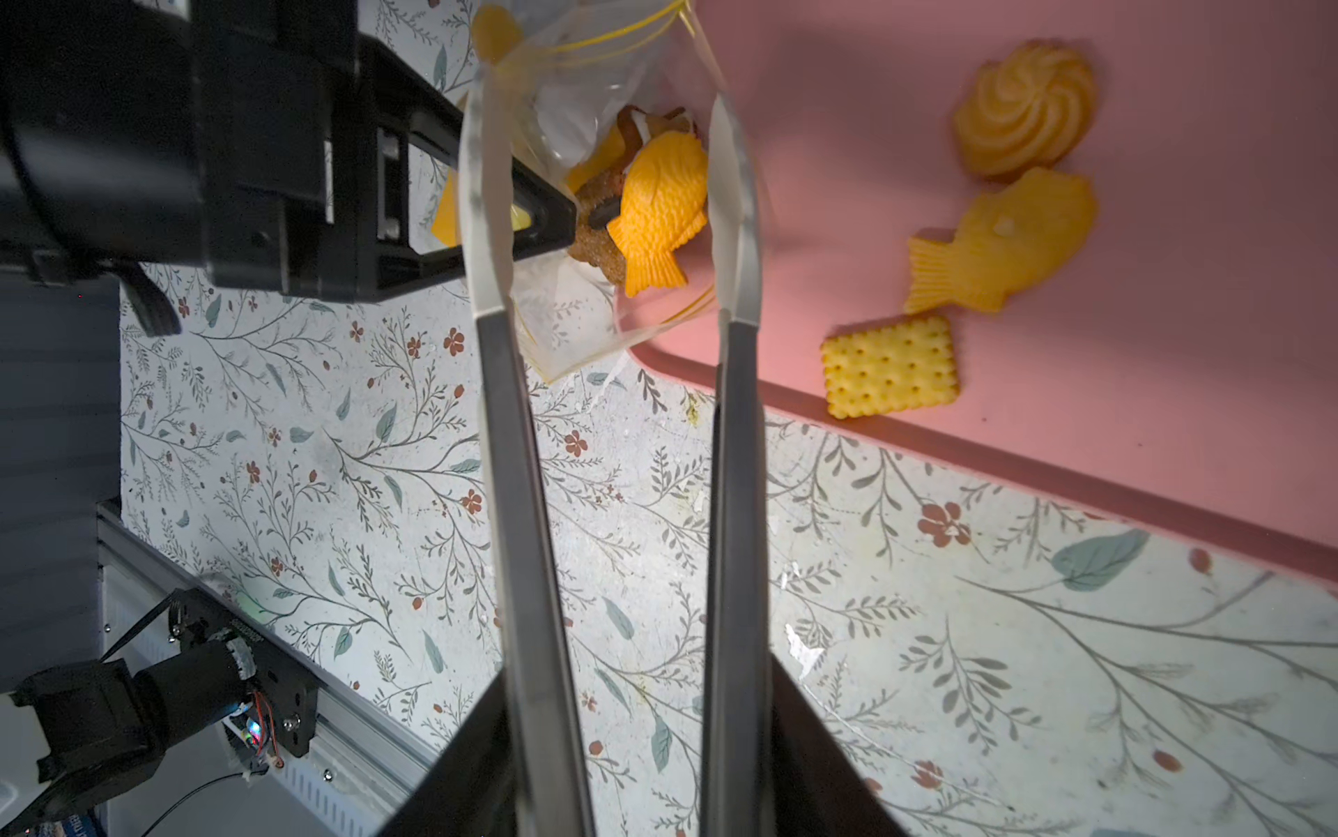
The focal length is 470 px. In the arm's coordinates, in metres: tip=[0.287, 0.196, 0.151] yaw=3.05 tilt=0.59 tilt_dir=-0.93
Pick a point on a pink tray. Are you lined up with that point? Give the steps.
Pink tray: at (1150, 399)
Going straight down, the gripper lands at: (770, 515)
Offset right in the picture ≈ 0.130 m
Offset up in the picture ≈ 0.053 m
Picture right, in the arm's axes = (cos(yaw), sin(yaw)) = (cos(3.05), sin(3.05)) = (-0.996, 0.091)
Picture up, in the arm's axes = (-sin(yaw), cos(yaw)) = (-0.091, -0.996)
Move = offset right · picture right + offset up · picture up = 0.130 · (-0.996, 0.091) + 0.053 · (-0.091, -0.996) = (-0.134, -0.041) m
Target = tip + move = (0.287, 0.196) + (-0.134, -0.041) = (0.153, 0.155) m
Length of the move = √((-0.134)² + (-0.041)²) = 0.140 m
Lined up (within 0.02 m)? 0.140 ≥ 0.02, so no
